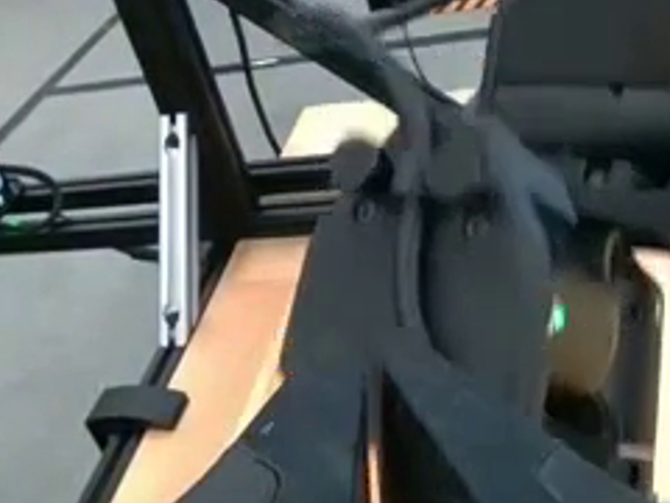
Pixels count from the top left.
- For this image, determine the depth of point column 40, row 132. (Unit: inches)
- 118.7 in.
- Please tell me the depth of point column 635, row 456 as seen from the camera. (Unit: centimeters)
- 25.5 cm.
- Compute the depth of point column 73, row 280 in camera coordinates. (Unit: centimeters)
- 221.7 cm.
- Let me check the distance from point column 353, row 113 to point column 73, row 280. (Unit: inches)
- 63.7 in.
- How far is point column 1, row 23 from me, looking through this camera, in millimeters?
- 3992 mm.
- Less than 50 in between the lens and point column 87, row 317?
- No.
